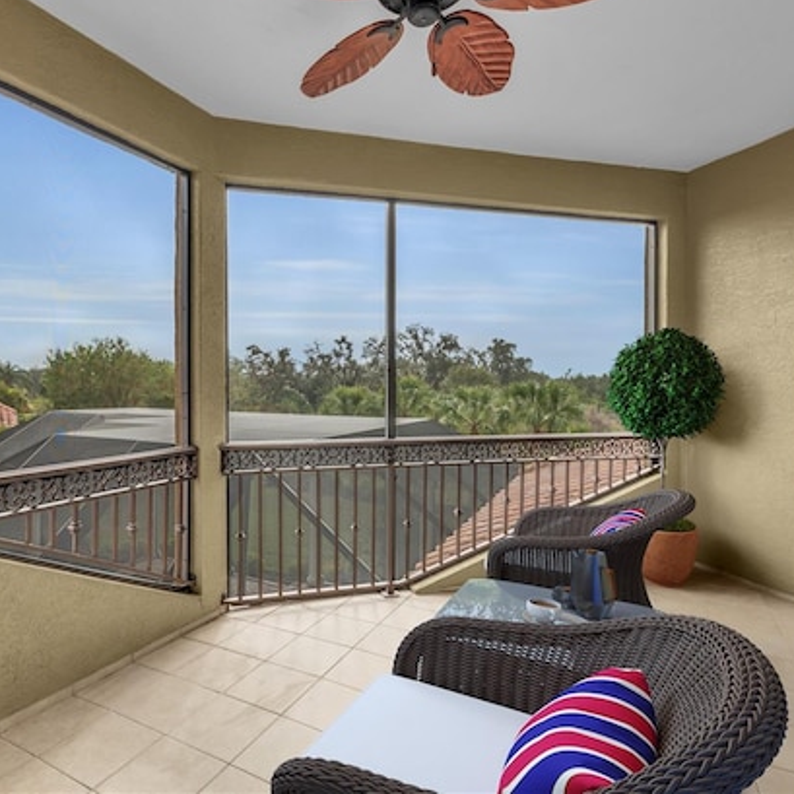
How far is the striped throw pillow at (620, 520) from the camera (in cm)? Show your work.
Endpoints: (590, 535), (642, 510)
Physical size ≈ 23.4 cm
Apparent size = √((642 − 590)² + (535 − 510)²) = 58 px
Focal length ≈ 560 px
Distance from the camera = focal length × physical size ÷ apparent size = 560 × 23.4 ÷ 58 = 225.9 cm
